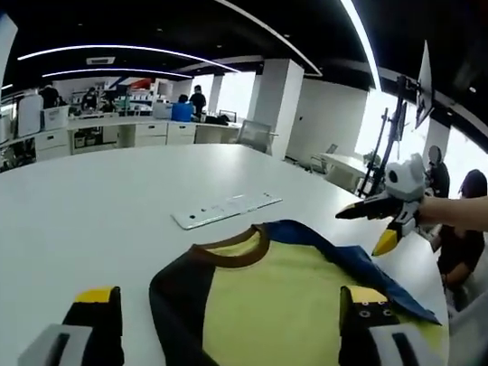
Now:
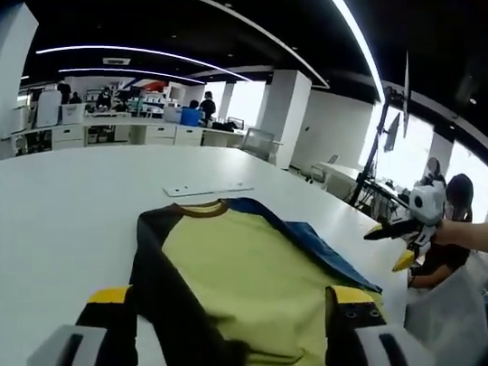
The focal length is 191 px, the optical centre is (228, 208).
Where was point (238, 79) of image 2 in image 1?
[226, 71]
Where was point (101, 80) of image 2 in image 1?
[86, 82]
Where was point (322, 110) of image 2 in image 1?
[315, 99]
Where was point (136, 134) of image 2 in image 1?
[125, 134]
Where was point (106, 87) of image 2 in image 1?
[91, 88]
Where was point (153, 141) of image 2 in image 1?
[144, 141]
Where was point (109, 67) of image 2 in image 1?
[94, 67]
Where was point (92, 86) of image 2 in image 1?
[77, 88]
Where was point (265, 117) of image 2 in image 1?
[257, 108]
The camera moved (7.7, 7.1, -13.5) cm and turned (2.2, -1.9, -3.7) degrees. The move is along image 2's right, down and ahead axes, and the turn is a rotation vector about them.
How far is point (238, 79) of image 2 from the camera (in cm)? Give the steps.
Same point in image 1: (226, 71)
Lens distortion: too large to triangulate
Depth by eye ≈ 505.0 cm
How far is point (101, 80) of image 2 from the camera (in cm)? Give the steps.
Same point in image 1: (86, 82)
Lens distortion: too large to triangulate
Depth by eye ≈ 391.0 cm
